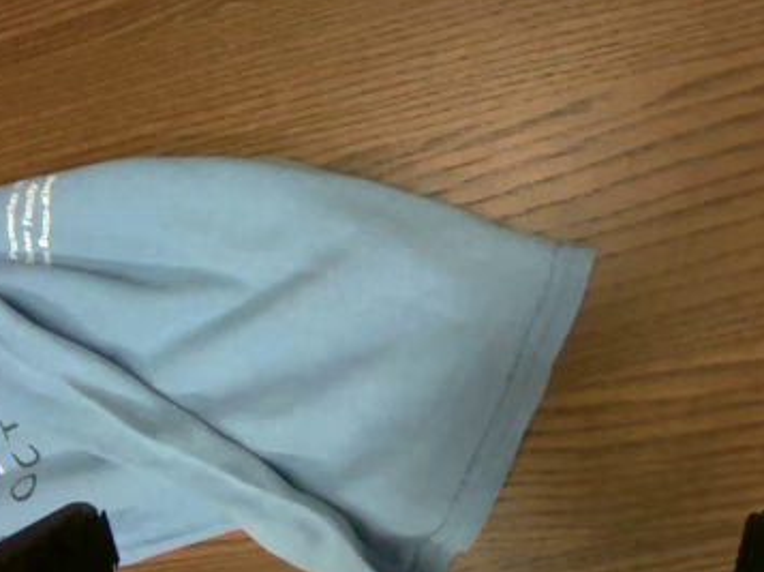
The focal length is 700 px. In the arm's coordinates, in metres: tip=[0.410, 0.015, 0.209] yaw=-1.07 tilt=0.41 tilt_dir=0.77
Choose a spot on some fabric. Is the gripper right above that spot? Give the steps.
Fabric: at (219, 345)
Going straight down, the gripper lands at: (483, 351)
Error right in the picture ≈ -0.124 m
Error up in the picture ≈ 0.000 m
Picture right, in the arm's axes = (cos(yaw), sin(yaw)) = (cos(-1.07), sin(-1.07)) = (0.480, -0.877)
Picture up, in the arm's axes = (-sin(yaw), cos(yaw)) = (0.877, 0.480)
Move = error right · picture right + error up · picture up = -0.124 · (0.480, -0.877) + 0.000 · (0.877, 0.480) = (-0.060, 0.109) m
Target = tip + move = (0.410, 0.015) + (-0.060, 0.109) = (0.350, 0.124) m
Distance to move = √((-0.060)² + 0.109²) = 0.124 m
Lined up (within 0.02 m)? 0.124 ≥ 0.02, so no
